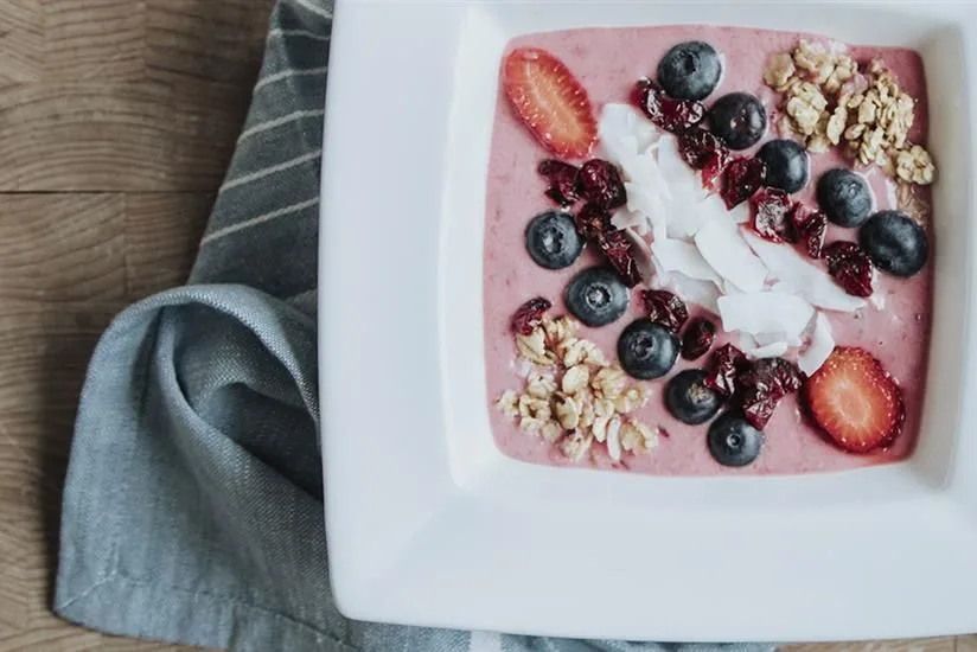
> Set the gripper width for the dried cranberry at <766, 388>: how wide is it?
0.4 inches
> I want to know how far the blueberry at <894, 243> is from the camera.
19.8 inches
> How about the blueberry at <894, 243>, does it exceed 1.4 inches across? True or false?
False
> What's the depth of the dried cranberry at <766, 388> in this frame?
19.9 inches
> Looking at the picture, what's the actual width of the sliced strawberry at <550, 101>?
0.6 inches
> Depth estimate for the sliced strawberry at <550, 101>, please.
20.0 inches
